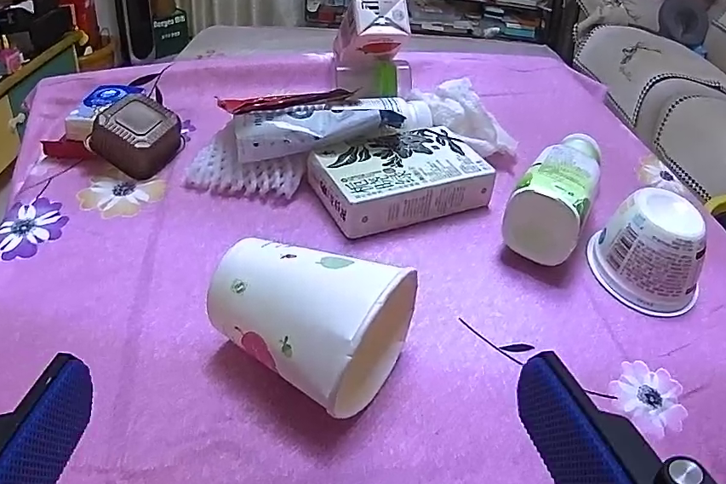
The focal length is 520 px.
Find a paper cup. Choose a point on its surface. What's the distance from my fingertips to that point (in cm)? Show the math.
Where the fingertips would meet: at (297, 354), depth ≈ 13.1 cm
Paper cup: at (323, 319), depth ≈ 24.1 cm
Forward = object depth - fingertip depth = 24.1 - 13.1 = 11.0 cm
Right of the fingertips ≈ 1.2 cm
Down from the fingertips ≈ 1.2 cm
Total distance = √(forward² + right² + down²) = √(11.0² + 1.2² + 1.2²) = 11.1 cm
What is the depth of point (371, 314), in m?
0.235
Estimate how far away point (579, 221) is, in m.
0.312
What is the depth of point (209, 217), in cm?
39.6
